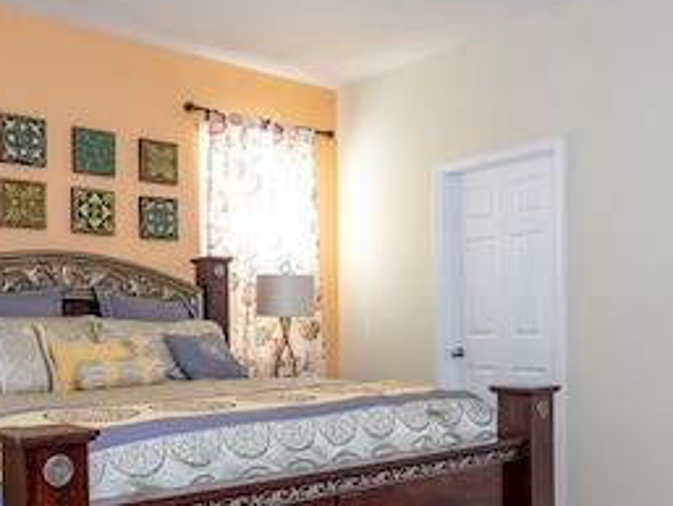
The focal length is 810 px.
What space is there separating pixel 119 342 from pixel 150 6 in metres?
1.79

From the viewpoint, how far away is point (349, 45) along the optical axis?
5.01m

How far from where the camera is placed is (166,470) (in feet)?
6.67

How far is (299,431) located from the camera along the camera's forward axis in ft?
7.82

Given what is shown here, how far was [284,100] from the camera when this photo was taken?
5.51 m

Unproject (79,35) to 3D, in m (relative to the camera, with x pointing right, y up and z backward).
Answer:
(-1.42, 1.17, -4.50)

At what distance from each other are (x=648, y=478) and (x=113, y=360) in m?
2.63

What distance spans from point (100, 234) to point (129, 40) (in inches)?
44.5

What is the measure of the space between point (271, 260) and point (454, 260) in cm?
116

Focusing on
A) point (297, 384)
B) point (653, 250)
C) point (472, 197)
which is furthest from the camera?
point (472, 197)

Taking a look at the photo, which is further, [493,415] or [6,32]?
[6,32]

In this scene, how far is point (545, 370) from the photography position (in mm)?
4562

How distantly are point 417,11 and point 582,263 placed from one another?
158cm

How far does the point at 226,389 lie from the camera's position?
3.22 m

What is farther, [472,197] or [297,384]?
[472,197]

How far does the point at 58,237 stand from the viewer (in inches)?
169

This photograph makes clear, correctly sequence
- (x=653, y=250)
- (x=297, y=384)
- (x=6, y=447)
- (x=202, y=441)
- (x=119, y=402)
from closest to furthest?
(x=6, y=447) < (x=202, y=441) < (x=119, y=402) < (x=297, y=384) < (x=653, y=250)

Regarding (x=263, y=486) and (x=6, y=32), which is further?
(x=6, y=32)

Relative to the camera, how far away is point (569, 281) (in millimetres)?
4433

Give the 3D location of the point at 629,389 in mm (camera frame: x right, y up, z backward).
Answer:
(1438, -693, -4139)

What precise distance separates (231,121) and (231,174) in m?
0.32

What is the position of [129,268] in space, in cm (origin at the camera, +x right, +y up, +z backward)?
(-117, -10, -449)

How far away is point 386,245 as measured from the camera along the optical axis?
5.42 metres
